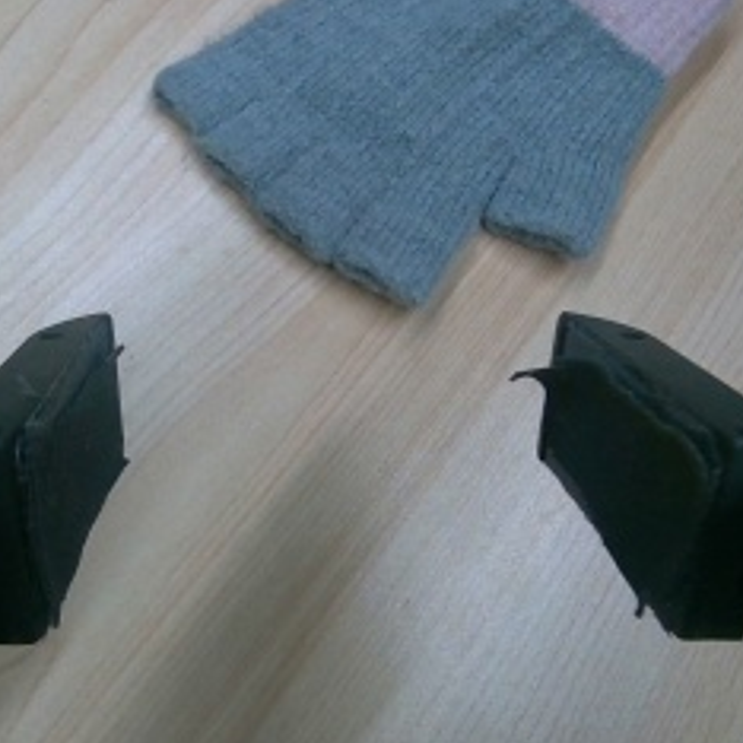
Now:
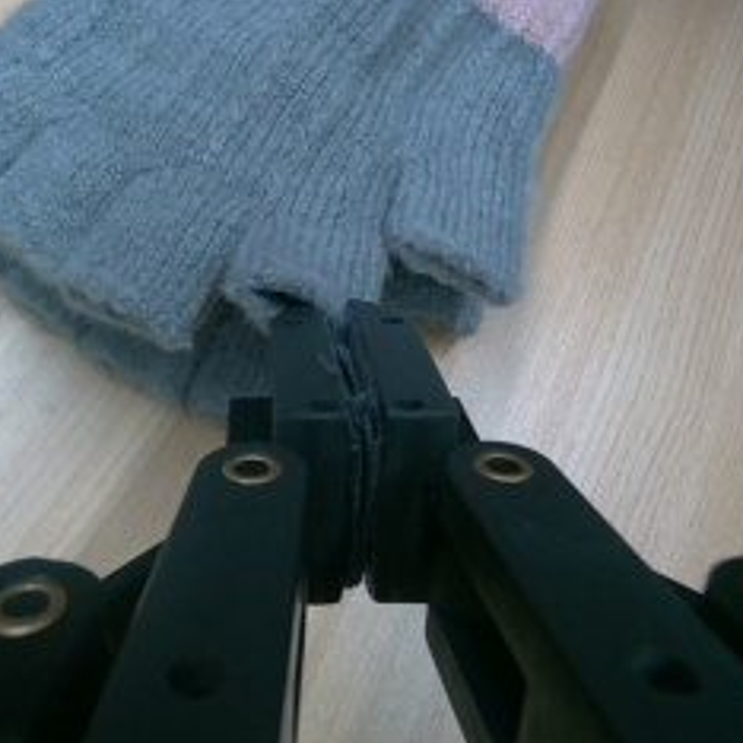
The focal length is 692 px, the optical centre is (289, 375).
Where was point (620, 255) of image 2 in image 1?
[733, 221]
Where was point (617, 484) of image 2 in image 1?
hidden
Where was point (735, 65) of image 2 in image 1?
out of view
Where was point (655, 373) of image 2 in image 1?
out of view
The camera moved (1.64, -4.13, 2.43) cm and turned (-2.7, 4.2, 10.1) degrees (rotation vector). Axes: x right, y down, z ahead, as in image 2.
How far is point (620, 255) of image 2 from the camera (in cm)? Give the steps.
Same point in image 1: (733, 221)
Lens distortion: small
With the camera's turn undone = (733, 221) rotated by (2.7, -4.2, -10.1) degrees = (635, 124)
Disparity in y = 124 - 255 = -131 px
Pixels from centre = 124 - 375 = -251 px
Depth = (focal length * move down - pixels from centre * move ahead) / disparity = (692 * (-4.13) - (-251) * 2.43) / (-131) = (-2857.96 - (-609.93)) / (-131) = -2248.03 / (-131) = 17.2 cm
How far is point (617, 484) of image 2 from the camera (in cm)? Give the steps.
Same point in image 1: hidden, so can't triangulate
Depth by eye ≈ 15.1 cm
